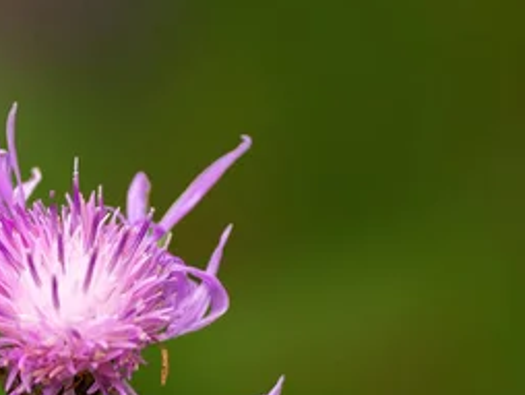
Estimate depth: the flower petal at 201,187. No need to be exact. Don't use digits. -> Six inches.
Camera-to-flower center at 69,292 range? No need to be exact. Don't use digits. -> Six inches.
